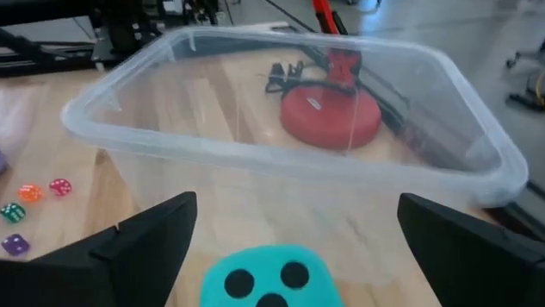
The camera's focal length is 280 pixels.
I need to know which of the spot at [461, 140] and the spot at [27, 72] is farther from the camera. -> spot at [27, 72]
For this image, determine the depth of the spot at [176, 179]. Use cm. Digits only. -> 19.0
Which is nearer to the camera, would you say: the spot at [305, 106] or the spot at [493, 93]? -> spot at [305, 106]
2.4cm: is the spot at [84, 283] farther than that from the camera? Return a boolean. -> True
Estimate how far from the lens the spot at [167, 57] is. Use cm. Digits only. -> 24.4
